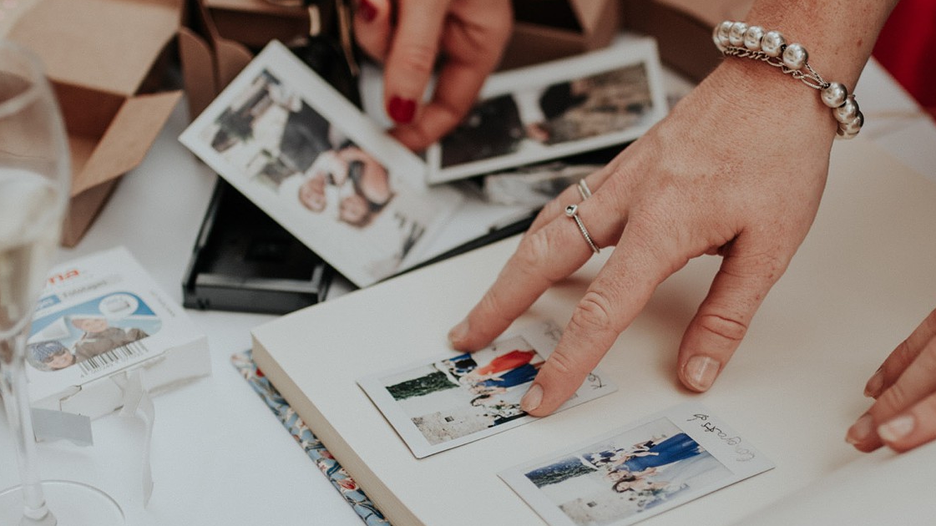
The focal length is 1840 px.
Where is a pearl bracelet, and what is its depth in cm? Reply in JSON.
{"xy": [791, 68], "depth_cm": 61.2}
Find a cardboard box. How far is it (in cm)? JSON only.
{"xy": [101, 72], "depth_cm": 69.6}
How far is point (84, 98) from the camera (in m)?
0.691
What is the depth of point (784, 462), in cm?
56.6
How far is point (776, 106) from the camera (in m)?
0.610
